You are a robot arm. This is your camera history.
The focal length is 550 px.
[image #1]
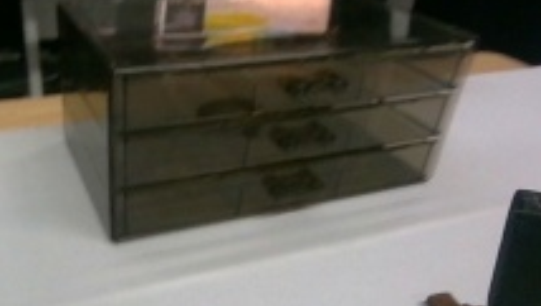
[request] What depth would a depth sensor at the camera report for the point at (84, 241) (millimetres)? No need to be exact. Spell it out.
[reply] three hundred three millimetres
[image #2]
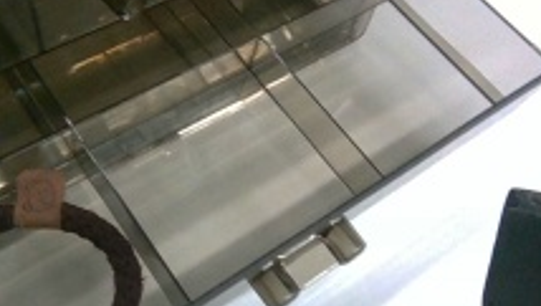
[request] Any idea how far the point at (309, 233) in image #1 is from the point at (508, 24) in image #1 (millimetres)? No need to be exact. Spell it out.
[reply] one thousand sixty-three millimetres
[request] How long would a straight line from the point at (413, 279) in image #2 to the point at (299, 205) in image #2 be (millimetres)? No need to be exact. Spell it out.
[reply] forty-nine millimetres
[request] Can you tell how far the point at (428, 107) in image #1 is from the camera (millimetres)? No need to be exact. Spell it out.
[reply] three hundred seventy-seven millimetres
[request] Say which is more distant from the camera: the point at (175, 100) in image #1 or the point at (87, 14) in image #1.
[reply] the point at (87, 14) in image #1
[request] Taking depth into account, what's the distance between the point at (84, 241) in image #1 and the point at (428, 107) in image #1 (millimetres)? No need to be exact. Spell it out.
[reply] two hundred thirty-two millimetres
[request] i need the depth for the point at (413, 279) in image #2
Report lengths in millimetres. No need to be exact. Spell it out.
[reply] two hundred thirteen millimetres
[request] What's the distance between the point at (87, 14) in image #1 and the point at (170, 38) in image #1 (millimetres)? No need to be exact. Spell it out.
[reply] sixty-eight millimetres
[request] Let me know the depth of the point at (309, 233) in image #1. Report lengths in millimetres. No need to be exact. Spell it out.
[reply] three hundred forty-three millimetres
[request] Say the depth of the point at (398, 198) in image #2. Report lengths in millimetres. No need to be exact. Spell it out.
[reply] two hundred thirty-one millimetres
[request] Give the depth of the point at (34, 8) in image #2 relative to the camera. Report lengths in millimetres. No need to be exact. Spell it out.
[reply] one hundred thirty-five millimetres
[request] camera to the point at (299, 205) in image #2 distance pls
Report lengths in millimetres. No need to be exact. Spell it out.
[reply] two hundred twenty millimetres
